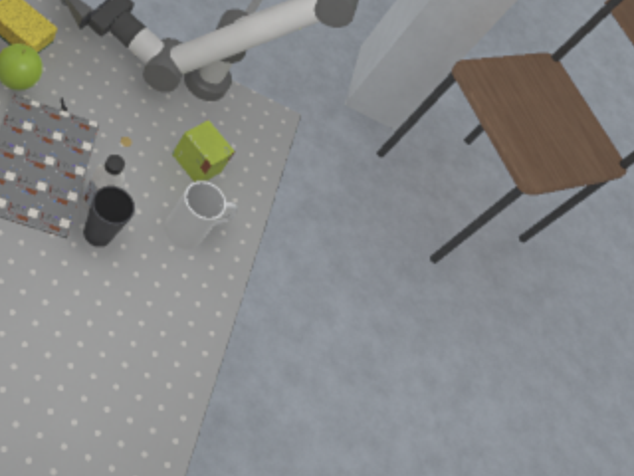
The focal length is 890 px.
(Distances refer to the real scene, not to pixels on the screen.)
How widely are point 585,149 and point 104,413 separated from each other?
69.73 inches

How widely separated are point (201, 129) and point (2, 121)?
331 millimetres

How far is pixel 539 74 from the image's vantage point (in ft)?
8.79

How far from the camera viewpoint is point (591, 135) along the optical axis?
103.93 inches

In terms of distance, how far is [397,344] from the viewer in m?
2.56

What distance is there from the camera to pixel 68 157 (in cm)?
141.1

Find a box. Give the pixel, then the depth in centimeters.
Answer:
[203,151], 146.9 centimeters

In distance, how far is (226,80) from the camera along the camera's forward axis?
1.62 m

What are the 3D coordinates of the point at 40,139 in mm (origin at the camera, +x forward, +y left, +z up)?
(1402, 451, 158)

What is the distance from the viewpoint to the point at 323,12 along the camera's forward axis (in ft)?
4.60

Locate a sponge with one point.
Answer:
(20, 22)

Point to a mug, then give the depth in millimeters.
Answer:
(193,227), 1392 millimeters

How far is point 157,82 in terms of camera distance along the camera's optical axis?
1.50m

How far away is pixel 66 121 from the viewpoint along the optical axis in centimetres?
144.1

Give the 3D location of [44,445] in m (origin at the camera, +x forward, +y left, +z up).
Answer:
(1.204, 0.371, -0.283)
